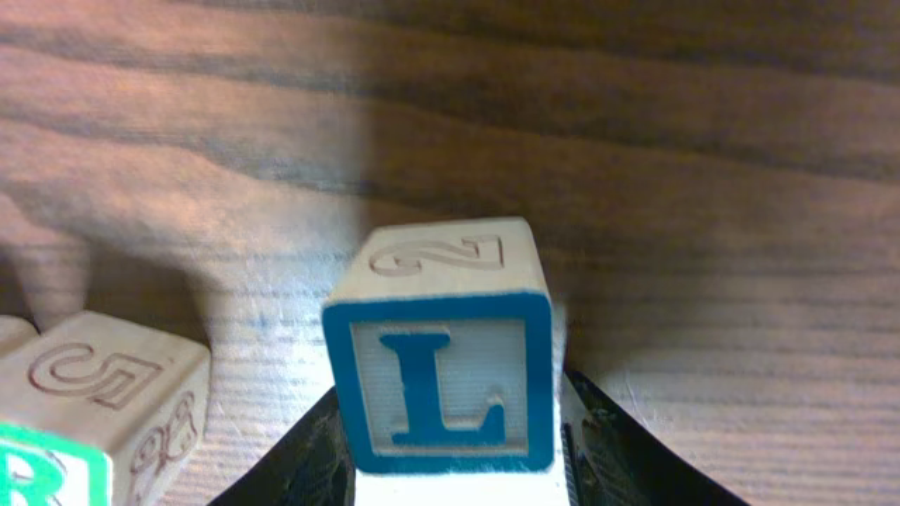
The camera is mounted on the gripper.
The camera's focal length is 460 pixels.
how do i move the hand so it points straight at the block at pixel <436, 314>, left/right and up/down
[centimetres] A rough figure will do.
left 0 cm, up 4 cm
